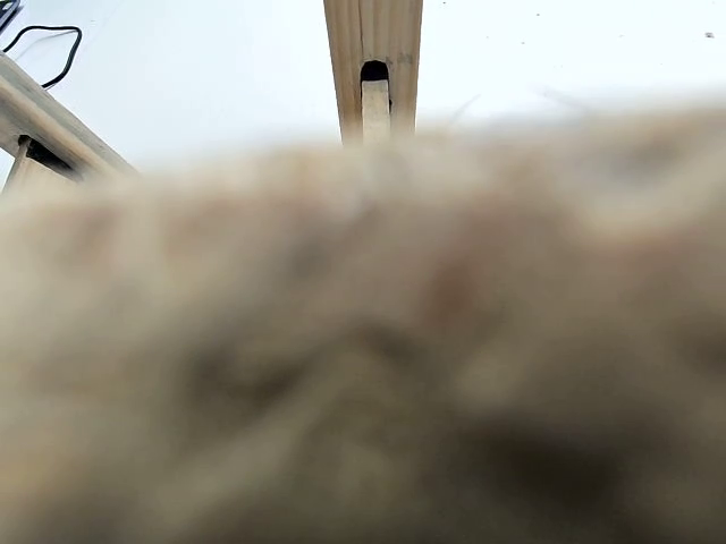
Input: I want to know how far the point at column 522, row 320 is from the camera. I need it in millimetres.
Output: 65
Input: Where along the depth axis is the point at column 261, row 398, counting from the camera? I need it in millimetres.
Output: 61
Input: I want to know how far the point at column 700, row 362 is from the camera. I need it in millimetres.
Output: 54
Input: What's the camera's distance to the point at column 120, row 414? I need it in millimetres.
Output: 61
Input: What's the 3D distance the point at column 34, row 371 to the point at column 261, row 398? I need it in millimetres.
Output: 56
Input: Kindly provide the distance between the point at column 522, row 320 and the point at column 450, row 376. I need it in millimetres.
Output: 18
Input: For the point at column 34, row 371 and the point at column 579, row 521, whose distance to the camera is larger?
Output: point at column 34, row 371
